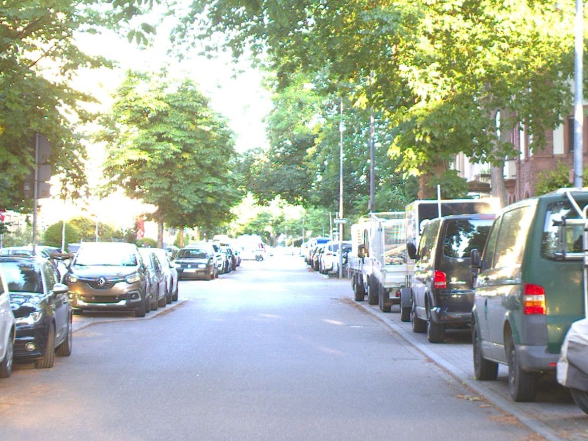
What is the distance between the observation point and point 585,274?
52.4 ft

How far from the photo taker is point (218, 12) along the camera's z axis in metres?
40.8

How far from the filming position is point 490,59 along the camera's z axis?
41.1 m

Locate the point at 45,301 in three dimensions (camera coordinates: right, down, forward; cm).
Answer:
(-309, 100, 2218)

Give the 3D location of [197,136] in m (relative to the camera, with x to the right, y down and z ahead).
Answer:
(-4.24, -3.68, 78.22)

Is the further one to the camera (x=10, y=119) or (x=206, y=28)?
(x=206, y=28)

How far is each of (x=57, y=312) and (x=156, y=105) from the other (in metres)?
57.1

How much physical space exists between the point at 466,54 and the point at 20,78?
12146mm

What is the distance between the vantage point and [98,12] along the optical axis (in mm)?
33008

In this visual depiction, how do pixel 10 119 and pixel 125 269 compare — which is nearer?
pixel 10 119

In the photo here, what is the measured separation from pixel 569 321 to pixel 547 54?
85.8 feet

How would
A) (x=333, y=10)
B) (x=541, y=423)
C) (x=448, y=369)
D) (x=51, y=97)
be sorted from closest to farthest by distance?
(x=541, y=423) < (x=448, y=369) < (x=51, y=97) < (x=333, y=10)

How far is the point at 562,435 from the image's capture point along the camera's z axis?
13817 millimetres

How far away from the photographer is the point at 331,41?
1556 inches

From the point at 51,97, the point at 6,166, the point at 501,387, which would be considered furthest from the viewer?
the point at 6,166

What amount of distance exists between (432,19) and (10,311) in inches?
781

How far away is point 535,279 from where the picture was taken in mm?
16268

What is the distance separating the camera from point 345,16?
47.1 m

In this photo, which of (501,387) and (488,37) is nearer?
(501,387)

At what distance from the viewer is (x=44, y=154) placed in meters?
35.6

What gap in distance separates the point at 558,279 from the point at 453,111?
2491cm

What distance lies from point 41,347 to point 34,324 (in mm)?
759

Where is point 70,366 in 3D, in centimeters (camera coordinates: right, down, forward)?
(-281, 182, 2235)
